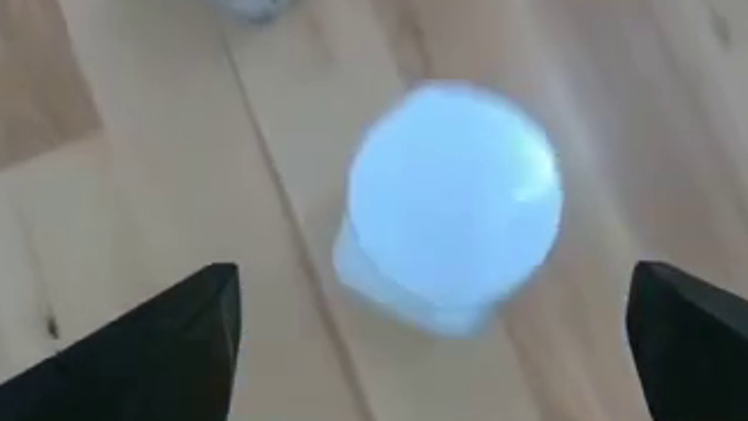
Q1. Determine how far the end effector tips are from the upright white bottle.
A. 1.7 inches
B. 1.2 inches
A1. B.

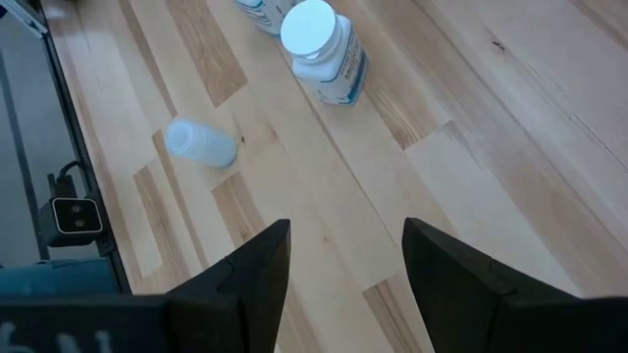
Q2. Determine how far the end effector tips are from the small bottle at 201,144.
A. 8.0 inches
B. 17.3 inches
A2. A.

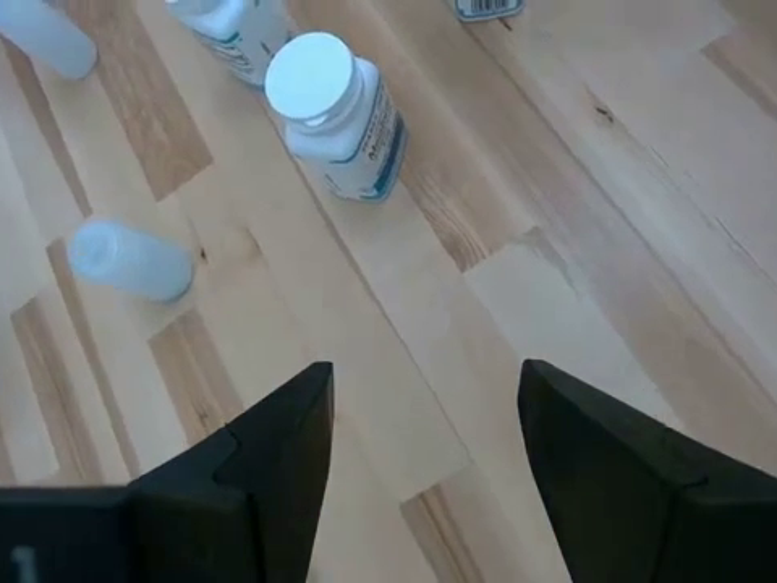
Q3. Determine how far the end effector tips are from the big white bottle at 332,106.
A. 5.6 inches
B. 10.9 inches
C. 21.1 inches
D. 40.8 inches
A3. A.

